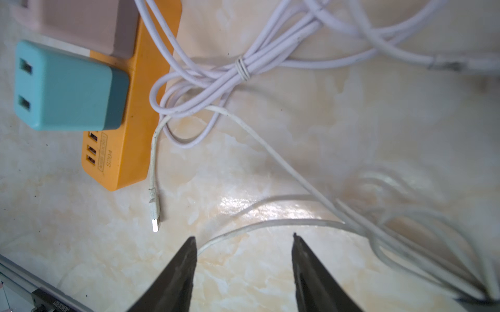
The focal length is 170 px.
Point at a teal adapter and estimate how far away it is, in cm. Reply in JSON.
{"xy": [70, 92], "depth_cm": 9.5}
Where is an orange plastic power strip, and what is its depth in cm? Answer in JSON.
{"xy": [115, 151], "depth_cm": 13.9}
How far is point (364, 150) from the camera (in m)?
0.104
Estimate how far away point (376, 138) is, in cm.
10.1
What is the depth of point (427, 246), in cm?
10.0
